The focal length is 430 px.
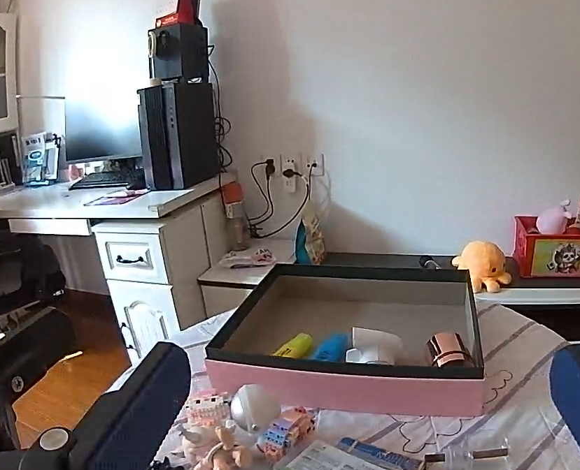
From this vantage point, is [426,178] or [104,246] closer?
[104,246]

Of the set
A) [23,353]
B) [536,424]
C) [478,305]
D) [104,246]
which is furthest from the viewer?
[104,246]

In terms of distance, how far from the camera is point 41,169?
204.3 cm

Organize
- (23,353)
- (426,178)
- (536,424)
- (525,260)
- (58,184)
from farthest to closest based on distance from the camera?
(58,184) > (426,178) > (525,260) > (536,424) > (23,353)

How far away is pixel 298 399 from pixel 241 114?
141.4 centimetres

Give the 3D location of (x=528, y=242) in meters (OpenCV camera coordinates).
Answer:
(0.766, 0.028, 1.246)

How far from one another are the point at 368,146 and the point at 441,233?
425 millimetres

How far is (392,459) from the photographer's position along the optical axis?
0.311 meters

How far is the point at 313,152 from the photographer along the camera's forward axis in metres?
1.610

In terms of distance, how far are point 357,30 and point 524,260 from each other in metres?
1.007

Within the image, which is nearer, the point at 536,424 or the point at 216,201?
the point at 536,424

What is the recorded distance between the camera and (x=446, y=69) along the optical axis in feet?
4.500

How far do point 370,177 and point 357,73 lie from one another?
0.390 meters

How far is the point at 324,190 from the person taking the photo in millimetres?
1637

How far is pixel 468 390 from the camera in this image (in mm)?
352

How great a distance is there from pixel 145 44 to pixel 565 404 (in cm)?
198.9

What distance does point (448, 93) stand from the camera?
1.392 metres

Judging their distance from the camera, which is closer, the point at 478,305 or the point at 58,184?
the point at 478,305

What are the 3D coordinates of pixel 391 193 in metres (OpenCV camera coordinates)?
(0.372, -0.153, 1.559)

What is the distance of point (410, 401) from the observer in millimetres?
373

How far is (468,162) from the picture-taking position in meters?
1.436

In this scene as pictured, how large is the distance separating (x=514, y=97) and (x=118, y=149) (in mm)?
1567

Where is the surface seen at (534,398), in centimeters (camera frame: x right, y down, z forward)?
(23.6, 16.7, 35.8)
